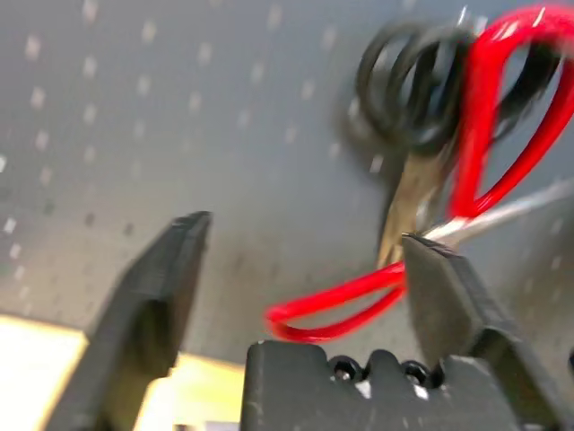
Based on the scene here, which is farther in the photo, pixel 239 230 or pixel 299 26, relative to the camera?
pixel 239 230

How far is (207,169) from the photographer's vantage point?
7.38 inches

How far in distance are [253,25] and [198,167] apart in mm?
75

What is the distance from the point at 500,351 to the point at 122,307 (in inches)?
3.29

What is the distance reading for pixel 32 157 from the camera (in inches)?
7.30

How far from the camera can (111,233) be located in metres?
0.22

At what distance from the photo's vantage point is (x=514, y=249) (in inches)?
8.53

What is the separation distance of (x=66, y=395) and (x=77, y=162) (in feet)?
0.52

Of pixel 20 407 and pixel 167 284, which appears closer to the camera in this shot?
pixel 167 284

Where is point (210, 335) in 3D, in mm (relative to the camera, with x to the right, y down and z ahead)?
(-60, 93, 281)

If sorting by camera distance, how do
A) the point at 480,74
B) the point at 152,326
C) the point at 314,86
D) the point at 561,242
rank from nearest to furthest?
1. the point at 152,326
2. the point at 480,74
3. the point at 314,86
4. the point at 561,242

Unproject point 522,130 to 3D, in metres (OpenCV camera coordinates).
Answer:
(0.113, -0.042, 0.166)

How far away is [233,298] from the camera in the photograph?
0.829ft

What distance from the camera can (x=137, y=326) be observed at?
78mm

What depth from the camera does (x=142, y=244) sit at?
0.22 meters

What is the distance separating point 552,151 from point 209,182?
0.18m

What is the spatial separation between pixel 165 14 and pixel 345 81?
0.263 ft

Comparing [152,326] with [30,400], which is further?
[30,400]

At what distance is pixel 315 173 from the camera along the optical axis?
187mm

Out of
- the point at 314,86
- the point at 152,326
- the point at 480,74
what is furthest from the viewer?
the point at 314,86

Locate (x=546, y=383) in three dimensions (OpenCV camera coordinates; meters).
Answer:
(0.049, 0.031, 0.066)

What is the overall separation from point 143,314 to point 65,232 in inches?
6.83

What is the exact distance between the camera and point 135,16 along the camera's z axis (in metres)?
0.14
